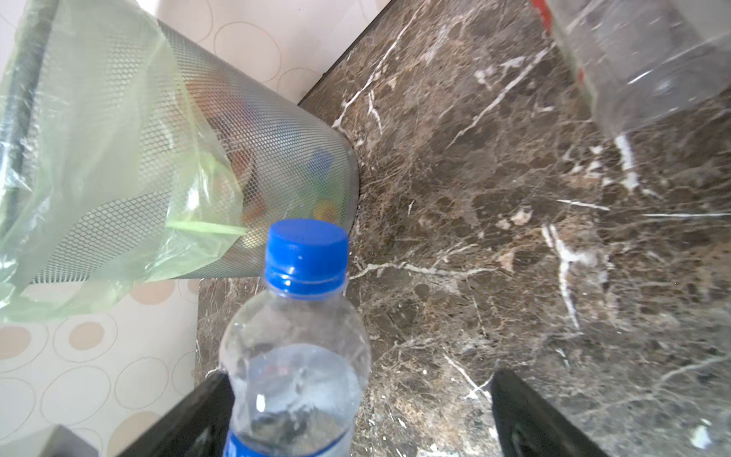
### Depth to the pale green bag located at (95,155), please.
(A) 161mm
(B) 91mm
(A)

### what is the distance from camera to the spot at (116,382) minus the distance to the spot at (389,106)
(A) 280mm
(B) 613mm
(A)

### Distance from the pale green bag located at (95,155) to the spot at (116,382)?
(A) 726mm
(B) 1532mm
(A)

